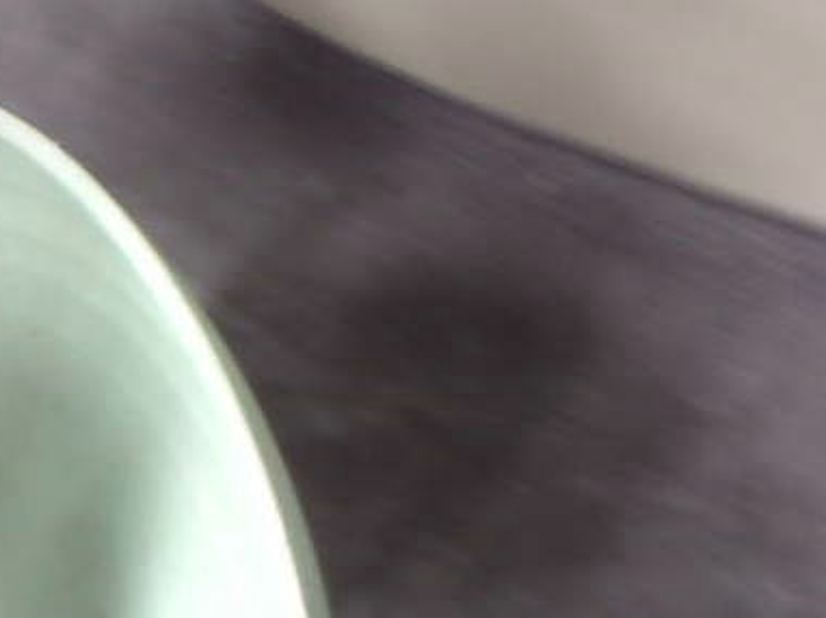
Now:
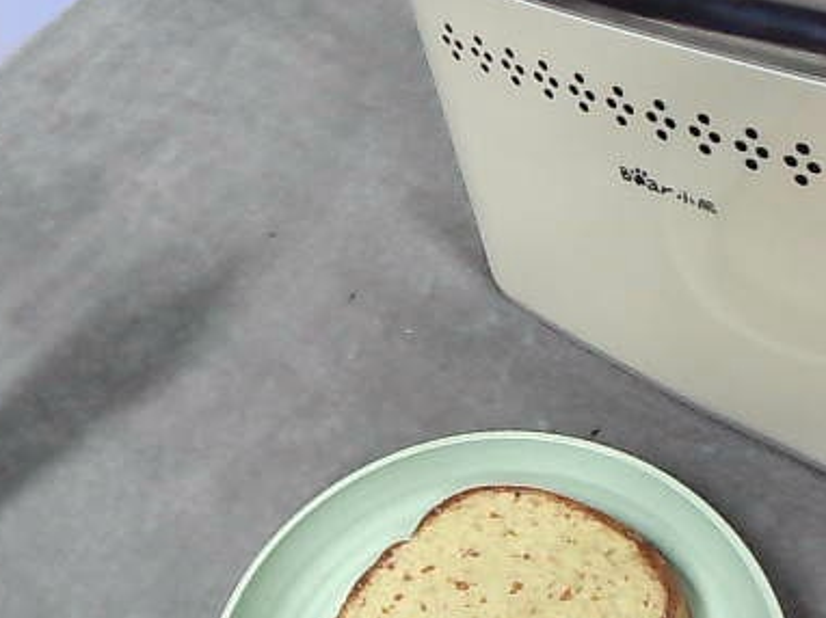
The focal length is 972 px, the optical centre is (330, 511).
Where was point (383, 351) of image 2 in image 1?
[122, 123]
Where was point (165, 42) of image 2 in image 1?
out of view
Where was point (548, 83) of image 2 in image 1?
out of view
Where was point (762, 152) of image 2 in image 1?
out of view
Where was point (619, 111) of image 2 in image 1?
out of view
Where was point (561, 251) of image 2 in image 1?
out of view
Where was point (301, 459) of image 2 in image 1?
hidden
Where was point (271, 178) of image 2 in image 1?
out of view
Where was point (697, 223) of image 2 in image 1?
out of view
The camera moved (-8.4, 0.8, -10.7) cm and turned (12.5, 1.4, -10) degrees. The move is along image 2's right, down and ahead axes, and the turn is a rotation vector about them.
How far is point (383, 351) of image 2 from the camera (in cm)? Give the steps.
Same point in image 1: (122, 123)
Lens distortion: small
Corrected for the turn = (122, 123) rotated by (-12.5, -1.4, 10) degrees = (160, 321)
Parallax in x = 160 - 383 = -223 px
Pixels from centre = 160 - 330 = -170 px
Depth = (focal length * move right - pixels from centre * move ahead) / parallax = (972 * (-8.4) - (-170) * (-10.7)) / (-223) = (-8164.8 - 1819) / (-223) = -9983.8 / (-223) = 44.8 cm
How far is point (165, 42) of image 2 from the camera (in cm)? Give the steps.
Same point in image 1: out of view, so can't triangulate
Depth by eye ≈ 65.0 cm
